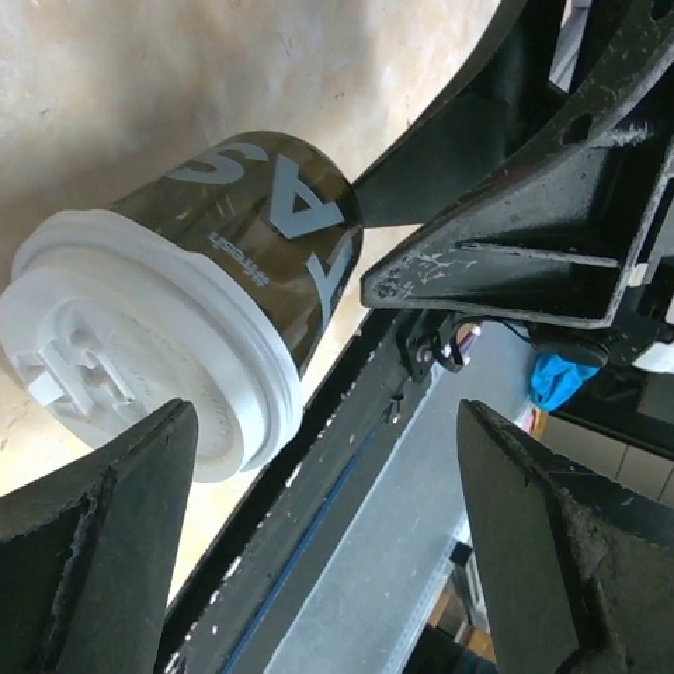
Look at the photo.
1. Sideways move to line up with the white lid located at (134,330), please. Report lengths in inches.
1.7 to the left
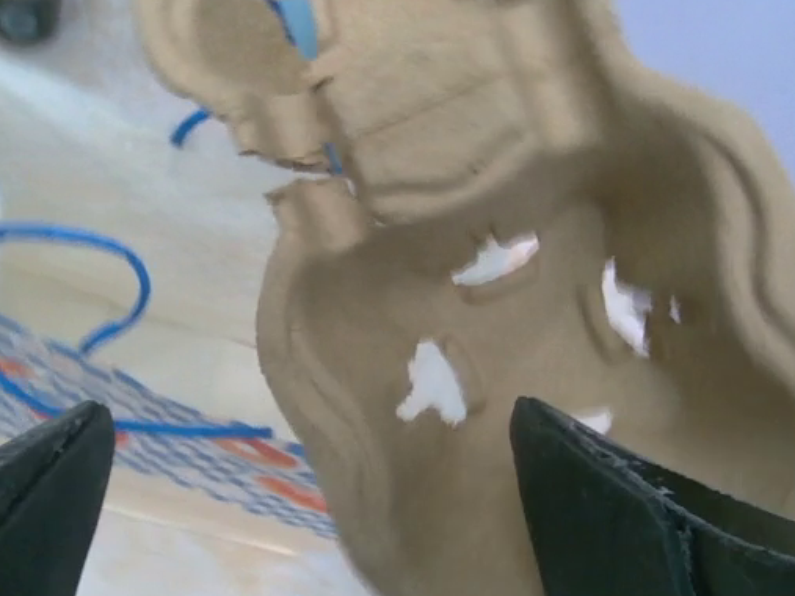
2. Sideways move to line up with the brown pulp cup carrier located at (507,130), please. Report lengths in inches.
1.4 to the right
